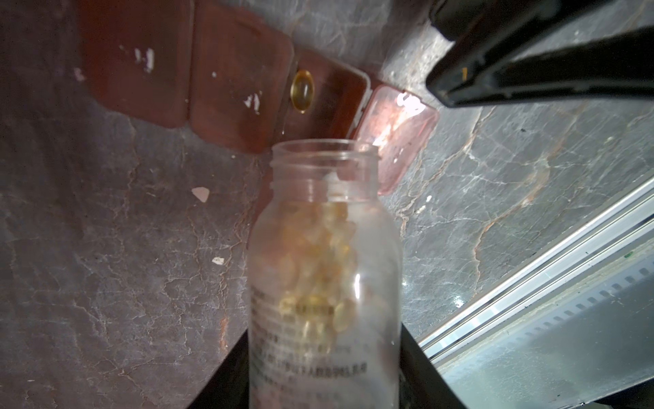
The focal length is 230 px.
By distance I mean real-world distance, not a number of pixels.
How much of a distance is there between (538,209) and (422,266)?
3.27 inches

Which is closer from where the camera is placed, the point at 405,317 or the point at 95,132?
the point at 95,132

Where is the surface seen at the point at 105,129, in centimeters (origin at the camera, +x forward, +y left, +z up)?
(9.9, 9.5, 3.0)

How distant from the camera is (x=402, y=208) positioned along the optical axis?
14.1 cm

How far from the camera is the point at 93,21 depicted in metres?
0.063

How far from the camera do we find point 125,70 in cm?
6.9

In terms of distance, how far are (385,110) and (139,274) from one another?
172 millimetres

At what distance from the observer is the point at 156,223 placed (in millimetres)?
128

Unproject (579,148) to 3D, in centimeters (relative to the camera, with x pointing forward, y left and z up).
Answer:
(13.0, -14.5, 2.9)

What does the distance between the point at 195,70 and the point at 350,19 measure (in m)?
0.059

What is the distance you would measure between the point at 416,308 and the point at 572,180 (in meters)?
0.140

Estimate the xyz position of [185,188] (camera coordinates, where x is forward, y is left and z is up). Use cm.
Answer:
(11.9, 7.2, 0.7)

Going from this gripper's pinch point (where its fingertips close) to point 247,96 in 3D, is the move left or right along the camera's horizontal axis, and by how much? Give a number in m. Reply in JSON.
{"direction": "left", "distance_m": 0.025}

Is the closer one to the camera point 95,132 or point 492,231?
point 95,132

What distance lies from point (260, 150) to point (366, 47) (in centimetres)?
5.7

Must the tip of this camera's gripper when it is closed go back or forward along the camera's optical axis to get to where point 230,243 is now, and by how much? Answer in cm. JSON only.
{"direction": "forward", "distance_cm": 4.8}

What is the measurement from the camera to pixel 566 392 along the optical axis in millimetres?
416

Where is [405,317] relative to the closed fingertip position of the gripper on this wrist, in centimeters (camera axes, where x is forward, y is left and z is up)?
(12.1, -7.6, -4.9)

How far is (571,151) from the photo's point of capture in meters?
0.131

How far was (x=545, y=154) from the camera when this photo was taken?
0.427ft

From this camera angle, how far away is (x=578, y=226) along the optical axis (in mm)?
169

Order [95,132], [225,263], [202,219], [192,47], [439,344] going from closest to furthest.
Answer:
[192,47], [95,132], [202,219], [225,263], [439,344]

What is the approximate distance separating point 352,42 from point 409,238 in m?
0.114

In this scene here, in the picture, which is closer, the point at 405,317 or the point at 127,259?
the point at 127,259

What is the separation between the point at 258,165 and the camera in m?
0.116

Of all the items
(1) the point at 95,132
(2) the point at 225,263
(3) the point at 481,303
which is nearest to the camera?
(1) the point at 95,132

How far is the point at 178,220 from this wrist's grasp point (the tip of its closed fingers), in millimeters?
98
